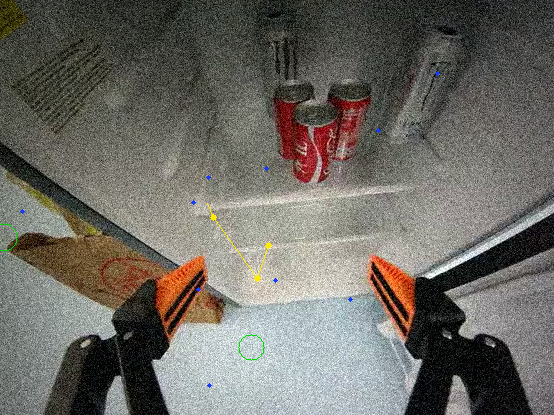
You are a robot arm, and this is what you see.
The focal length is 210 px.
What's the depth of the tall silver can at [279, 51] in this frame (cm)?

The estimated depth of the tall silver can at [279, 51] from the camera is 31.2 cm.

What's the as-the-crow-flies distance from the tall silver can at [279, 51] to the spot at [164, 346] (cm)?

A straight line from the tall silver can at [279, 51] to the spot at [164, 346] would be 38.4 cm long.

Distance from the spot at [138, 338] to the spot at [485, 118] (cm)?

Going straight from the spot at [485, 118] to the spot at [138, 338] covers 39.6 cm.

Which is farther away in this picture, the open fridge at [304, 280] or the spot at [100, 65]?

Of the open fridge at [304, 280] and the spot at [100, 65], the more remote from the camera is the open fridge at [304, 280].

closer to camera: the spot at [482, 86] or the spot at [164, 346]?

Between the spot at [164, 346] and the spot at [482, 86], the nearer to the camera turns out to be the spot at [164, 346].

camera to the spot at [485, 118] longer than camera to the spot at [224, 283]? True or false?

False

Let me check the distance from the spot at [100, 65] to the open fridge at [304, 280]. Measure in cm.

A straight line from the spot at [100, 65] to the open fridge at [304, 280] would be 58.9 cm long.

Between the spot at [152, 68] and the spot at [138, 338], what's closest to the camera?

Comparing the spot at [152, 68] with the spot at [138, 338], the nearer to the camera is the spot at [138, 338].

